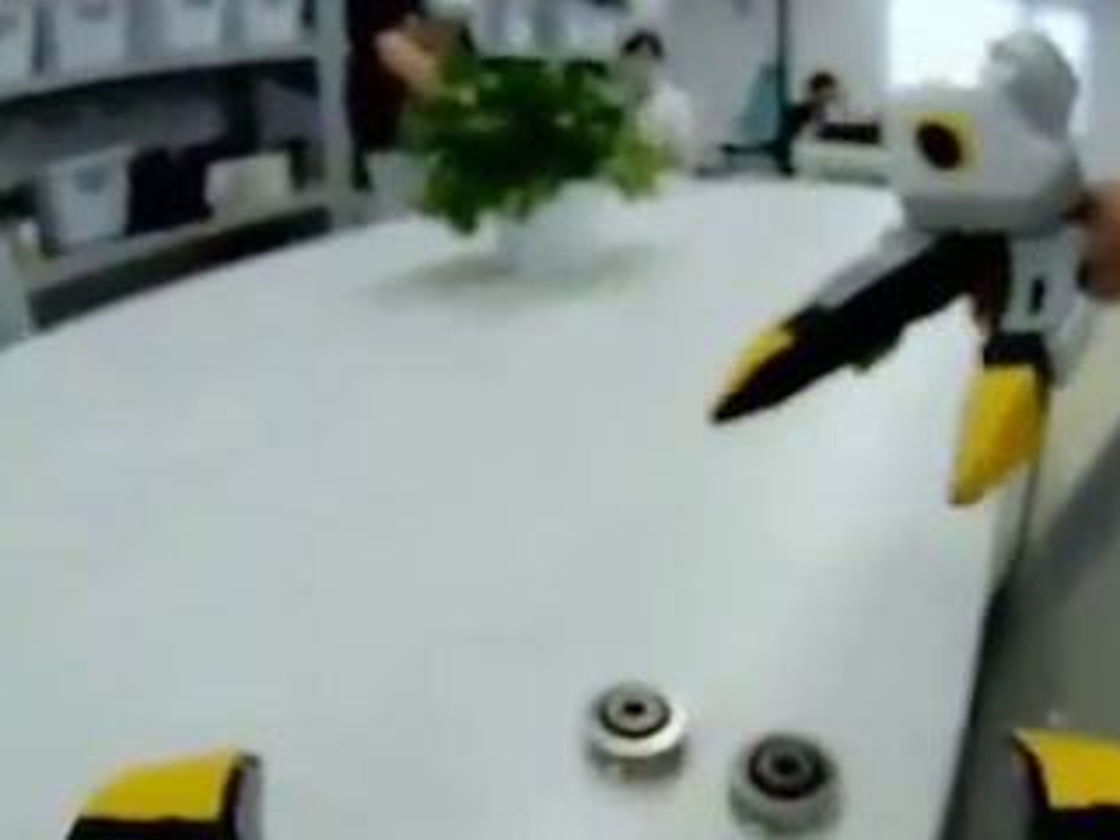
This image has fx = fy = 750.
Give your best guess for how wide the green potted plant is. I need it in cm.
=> about 28.7 cm
